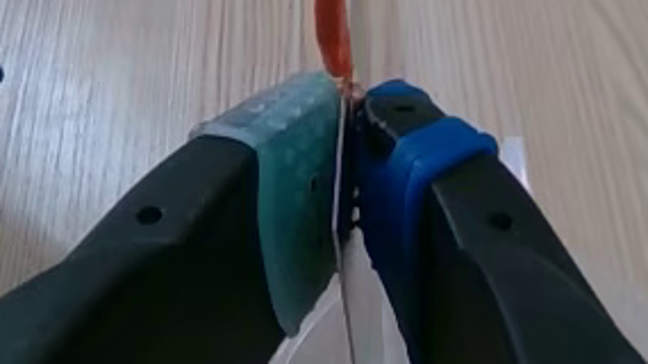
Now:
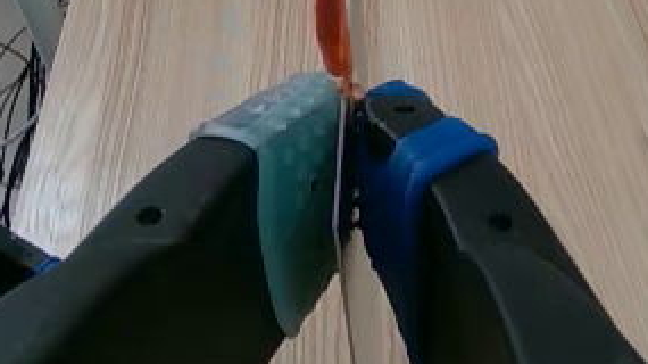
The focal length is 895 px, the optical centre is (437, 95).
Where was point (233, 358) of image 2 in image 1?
on the gripper
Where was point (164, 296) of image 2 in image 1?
on the gripper
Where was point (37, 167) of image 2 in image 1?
out of view
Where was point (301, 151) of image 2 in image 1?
on the gripper
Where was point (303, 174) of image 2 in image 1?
on the gripper
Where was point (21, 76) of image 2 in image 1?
out of view
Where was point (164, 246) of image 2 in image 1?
on the gripper
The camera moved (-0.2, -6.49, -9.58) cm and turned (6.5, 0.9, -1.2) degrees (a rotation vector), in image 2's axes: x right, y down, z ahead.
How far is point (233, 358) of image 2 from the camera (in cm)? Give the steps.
In image 1: it moves with the camera, so can't triangulate
Estimated depth ≈ 9.8 cm
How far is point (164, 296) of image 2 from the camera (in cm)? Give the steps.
In image 1: it moves with the camera, so can't triangulate
Estimated depth ≈ 8.2 cm
